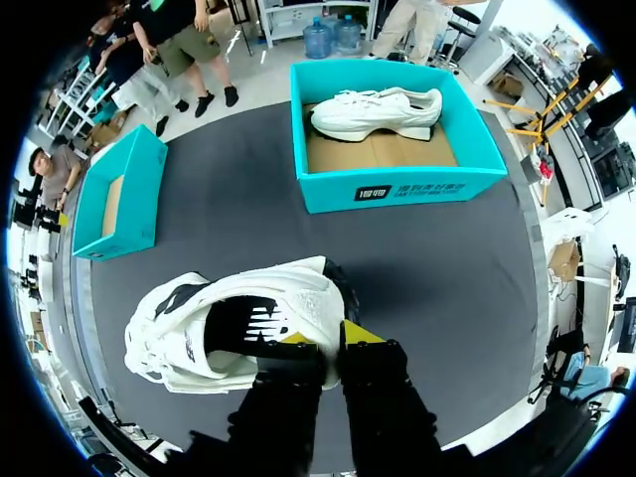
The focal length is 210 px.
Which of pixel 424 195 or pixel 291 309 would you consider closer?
pixel 291 309

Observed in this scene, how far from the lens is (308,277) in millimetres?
122

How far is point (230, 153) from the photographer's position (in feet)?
1.362

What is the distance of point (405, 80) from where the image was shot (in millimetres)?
363

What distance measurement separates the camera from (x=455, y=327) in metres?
0.361

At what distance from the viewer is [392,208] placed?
15.63 inches

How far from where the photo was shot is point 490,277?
0.377 metres

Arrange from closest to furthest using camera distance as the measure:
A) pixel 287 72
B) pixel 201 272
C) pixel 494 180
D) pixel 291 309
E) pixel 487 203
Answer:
pixel 291 309, pixel 494 180, pixel 201 272, pixel 487 203, pixel 287 72

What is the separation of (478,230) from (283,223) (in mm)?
425

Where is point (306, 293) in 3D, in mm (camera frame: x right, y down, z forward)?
(-15, 26, 109)

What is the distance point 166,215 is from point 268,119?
347 mm

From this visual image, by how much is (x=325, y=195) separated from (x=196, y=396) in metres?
0.545

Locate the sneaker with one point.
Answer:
[234, 329]

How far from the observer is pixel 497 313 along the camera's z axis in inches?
14.33

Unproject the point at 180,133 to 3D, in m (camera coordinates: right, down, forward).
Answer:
(-1.404, -1.015, 1.323)

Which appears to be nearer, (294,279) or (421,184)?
(294,279)

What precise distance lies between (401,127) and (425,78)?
0.165 meters

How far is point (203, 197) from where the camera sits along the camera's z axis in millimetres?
397
